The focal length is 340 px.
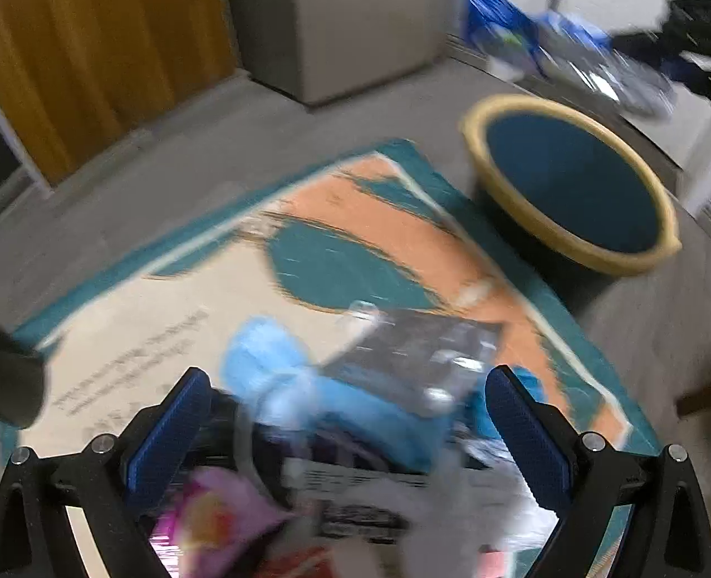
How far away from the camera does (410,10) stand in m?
0.673

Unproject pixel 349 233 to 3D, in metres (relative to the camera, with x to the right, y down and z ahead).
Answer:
(-0.005, -0.044, 0.270)

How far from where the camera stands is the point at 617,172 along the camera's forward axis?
12.83 inches

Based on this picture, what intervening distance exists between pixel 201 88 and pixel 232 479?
909 millimetres

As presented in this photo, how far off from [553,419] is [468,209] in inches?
9.02

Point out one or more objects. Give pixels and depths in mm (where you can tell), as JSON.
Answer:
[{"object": "dark foil wrapper", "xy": [418, 354]}, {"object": "light blue packet", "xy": [274, 359], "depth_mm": 186}, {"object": "wooden door", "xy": [91, 25]}, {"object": "rug", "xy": [219, 270], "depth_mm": 256}, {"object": "pink wrapper", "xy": [219, 521], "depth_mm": 111}]

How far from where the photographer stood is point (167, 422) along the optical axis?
2.94 inches

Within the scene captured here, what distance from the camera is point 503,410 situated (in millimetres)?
95

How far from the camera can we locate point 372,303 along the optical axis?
9.51 inches

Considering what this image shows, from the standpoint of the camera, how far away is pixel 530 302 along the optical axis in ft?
0.761

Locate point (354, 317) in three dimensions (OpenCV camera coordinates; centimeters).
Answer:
(-0.1, 1.9, 23.7)

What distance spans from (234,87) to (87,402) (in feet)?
2.858

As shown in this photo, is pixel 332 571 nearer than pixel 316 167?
Yes

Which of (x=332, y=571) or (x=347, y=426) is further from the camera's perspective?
(x=347, y=426)

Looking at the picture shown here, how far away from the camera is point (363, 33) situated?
2.135 ft

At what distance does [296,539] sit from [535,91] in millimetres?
1236

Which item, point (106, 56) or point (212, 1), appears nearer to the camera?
point (106, 56)

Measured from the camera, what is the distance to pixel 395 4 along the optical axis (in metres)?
0.631
